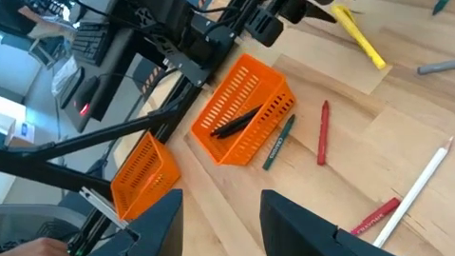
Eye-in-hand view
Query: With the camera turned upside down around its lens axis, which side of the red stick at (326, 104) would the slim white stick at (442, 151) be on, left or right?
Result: left
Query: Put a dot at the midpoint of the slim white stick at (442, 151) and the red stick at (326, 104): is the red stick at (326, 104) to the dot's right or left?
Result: left
